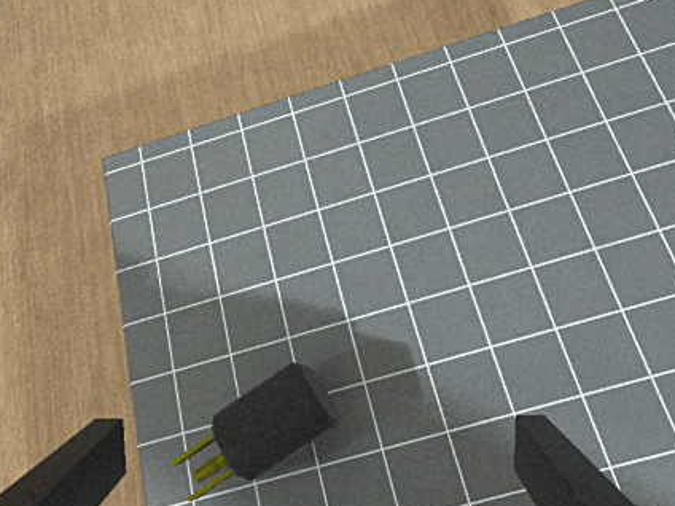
Is the spot at (586,191) in excess of 13 inches from the lens? (yes/no)
No
Which one is closer to the lens, the spot at (188,320) or the spot at (241,419), in this image?
The spot at (241,419)
Find the difference in distance from the camera, the spot at (296,24) versus the spot at (438,116).
42.4 inches
Let me know how far beyond the plug at pixel (266,427) the spot at (257,32) sits along the viewing direction.
45.1 inches
